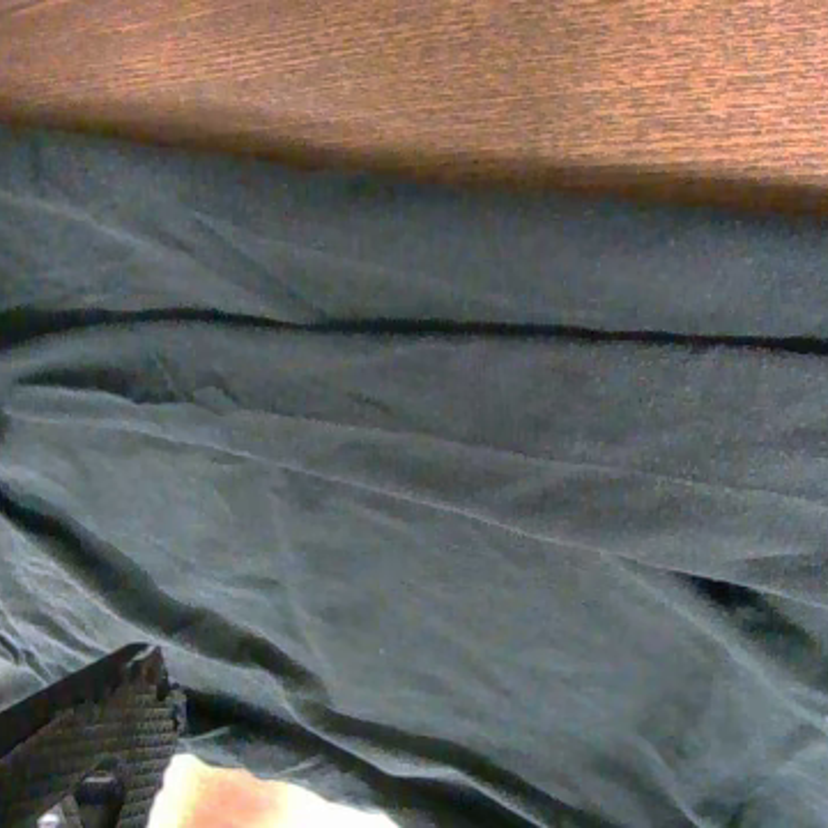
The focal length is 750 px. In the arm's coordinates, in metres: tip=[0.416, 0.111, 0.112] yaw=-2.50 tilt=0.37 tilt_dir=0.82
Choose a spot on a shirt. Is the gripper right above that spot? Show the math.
Shirt: at (596, 530)
Where the gripper would land: (684, 354)
Error right in the image ≈ -0.018 m
Error up in the image ≈ -0.055 m
Image right, in the arm's axes = (cos(yaw), sin(yaw)) = (cos(-2.50), sin(-2.50)) = (-0.801, -0.598)
Image up, in the arm's axes = (-sin(yaw), cos(yaw)) = (0.598, -0.801)
Move = error right · image right + error up · image up = -0.018 · (-0.801, -0.598) + (-0.055) · (0.598, -0.801) = (-0.018, 0.055) m
Goal = tip + move = (0.416, 0.111) + (-0.018, 0.055) = (0.398, 0.166) m
Distance to move = √((-0.018)² + 0.055²) = 0.058 m
Lined up (within 0.02 m)? 0.058 ≥ 0.02, so no
